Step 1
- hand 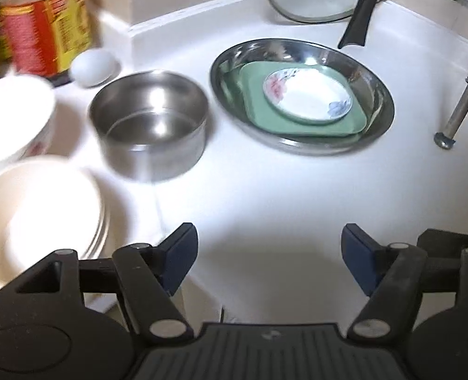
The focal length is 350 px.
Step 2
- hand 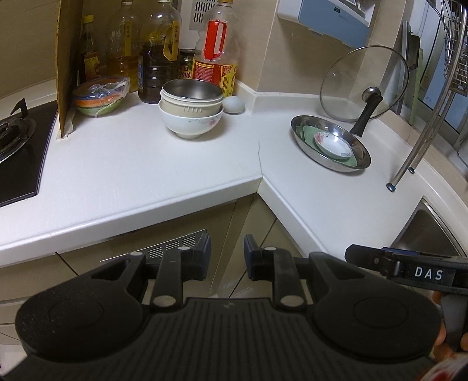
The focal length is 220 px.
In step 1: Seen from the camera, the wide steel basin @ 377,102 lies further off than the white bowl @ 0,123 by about 0.075 m.
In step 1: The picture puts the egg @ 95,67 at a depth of 0.367 m.
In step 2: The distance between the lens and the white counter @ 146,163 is 0.344 m.
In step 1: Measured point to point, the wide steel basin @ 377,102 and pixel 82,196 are 0.322 m apart.
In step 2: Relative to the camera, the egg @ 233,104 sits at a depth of 0.499 m.
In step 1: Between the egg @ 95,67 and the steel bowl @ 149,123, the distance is 0.104 m.
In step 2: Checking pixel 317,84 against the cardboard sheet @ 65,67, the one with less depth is the cardboard sheet @ 65,67.
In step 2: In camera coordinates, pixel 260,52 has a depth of 0.453 m.
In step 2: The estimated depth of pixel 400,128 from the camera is 0.568 m.
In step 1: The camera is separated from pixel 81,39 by 0.367 m.
